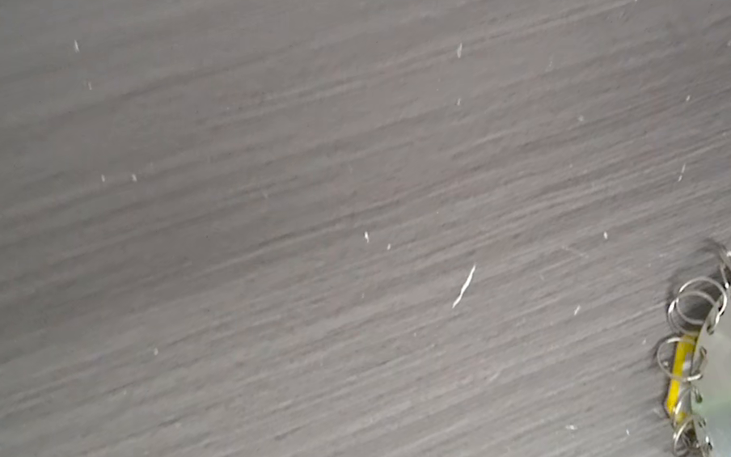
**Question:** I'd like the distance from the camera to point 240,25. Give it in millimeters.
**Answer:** 310mm

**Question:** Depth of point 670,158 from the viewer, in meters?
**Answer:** 0.315m

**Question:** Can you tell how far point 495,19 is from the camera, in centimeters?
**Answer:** 32.7cm

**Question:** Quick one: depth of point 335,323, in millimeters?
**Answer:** 270mm

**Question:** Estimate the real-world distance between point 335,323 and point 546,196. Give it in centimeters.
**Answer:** 13.1cm

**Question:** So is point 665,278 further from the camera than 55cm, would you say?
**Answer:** no

